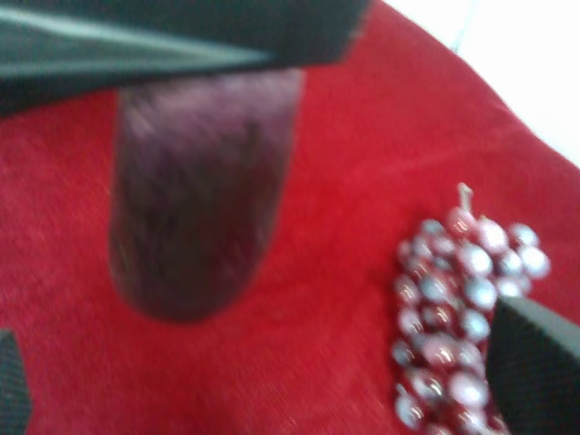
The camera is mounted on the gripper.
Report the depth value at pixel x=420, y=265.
34.9 cm

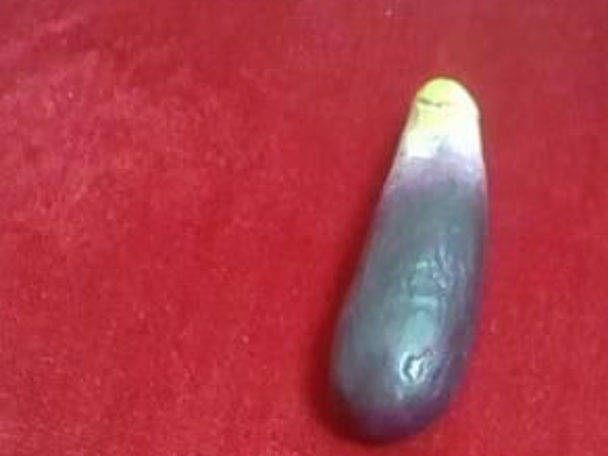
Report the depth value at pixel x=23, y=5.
54.9 cm

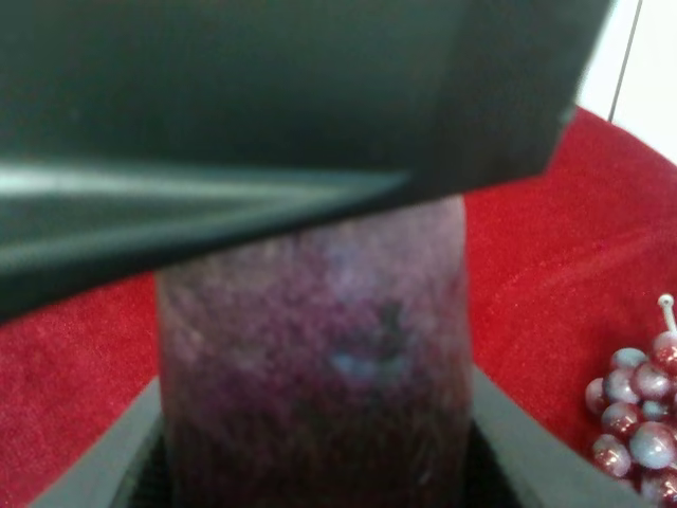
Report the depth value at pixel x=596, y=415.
32.5 cm

